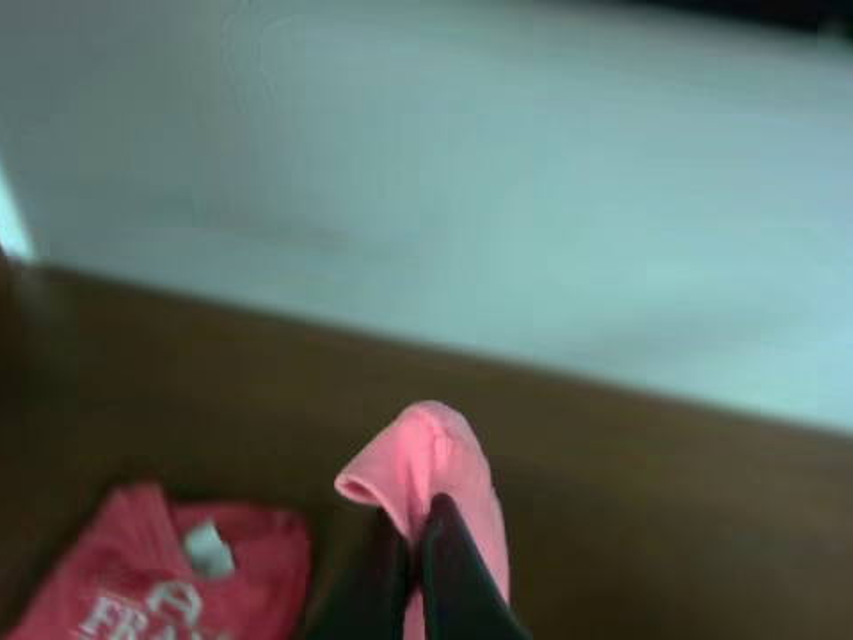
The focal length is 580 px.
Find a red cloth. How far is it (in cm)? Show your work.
Position in the image: (125, 592)
Edge pixels: (61, 561), (308, 561)
Size in the image = 308 - 61 = 247 px
True size: about 18.3 cm
Distance = focal length * true size / size in the image = 580 * 18.3 / 247 = 43.0 cm
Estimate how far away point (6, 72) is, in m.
0.56
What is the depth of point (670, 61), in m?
0.46
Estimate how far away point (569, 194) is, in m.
0.55
